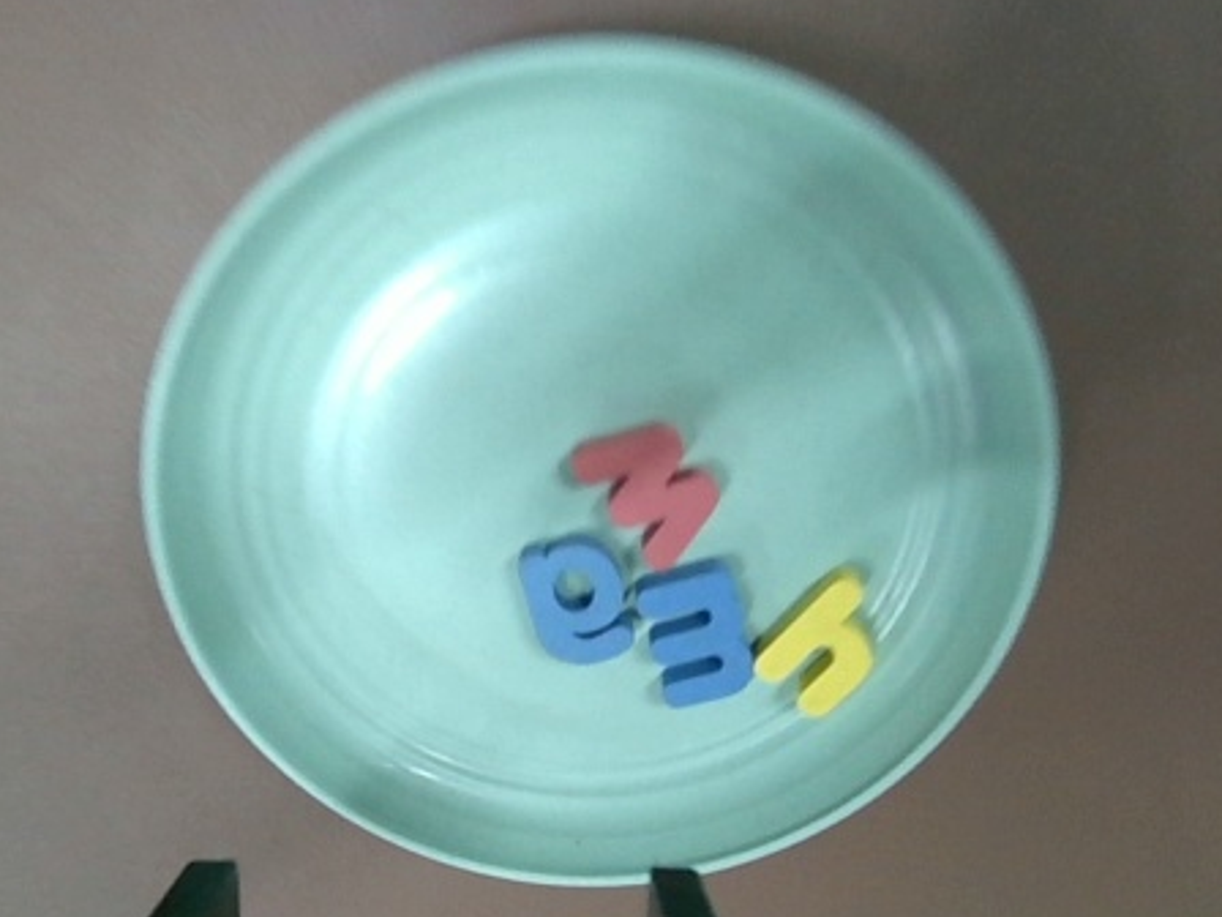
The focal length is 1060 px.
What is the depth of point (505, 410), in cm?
24.7
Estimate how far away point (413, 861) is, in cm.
31.0
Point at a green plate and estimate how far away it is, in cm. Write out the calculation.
Position in the image: (552, 246)
Endpoints: (287, 773), (912, 148)
Apparent size = sqrt((912 - 287)**2 + (773 - 148)**2) = 884 px
Real size ~ 19.8 cm
Distance = focal length * real size / apparent size = 1060 * 19.8 / 884 = 23.7 cm
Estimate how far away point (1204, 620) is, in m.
0.267
